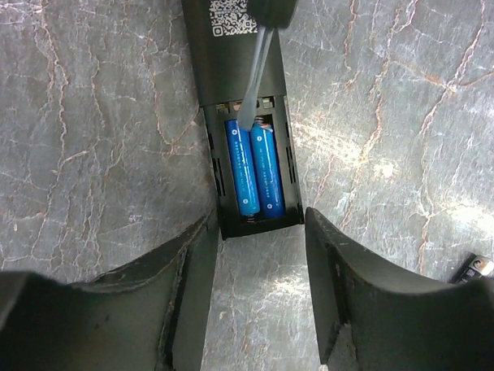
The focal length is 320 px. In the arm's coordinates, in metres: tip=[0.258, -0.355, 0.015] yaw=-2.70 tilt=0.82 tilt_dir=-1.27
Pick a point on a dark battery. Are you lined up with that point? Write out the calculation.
Dark battery: pixel (477, 267)
Going straight down, the gripper lands at: (260, 218)
Error right in the image: about 0.120 m
Error up in the image: about -0.032 m
Image right, in the arm's axes = (cos(yaw), sin(yaw)) = (cos(-2.70), sin(-2.70)) = (-0.904, -0.427)
Image up, in the arm's axes = (-sin(yaw), cos(yaw)) = (0.427, -0.904)
Move = error right * image right + error up * image up = 0.120 * (-0.904, -0.427) + (-0.032) * (0.427, -0.904) = (-0.122, -0.022) m
Target = tip + move = (0.258, -0.355) + (-0.122, -0.022) = (0.136, -0.377) m
Length of the move = sqrt((-0.122)^2 + (-0.022)^2) = 0.124 m
Lined up (within 0.02 m)? 0.124 >= 0.02, so no
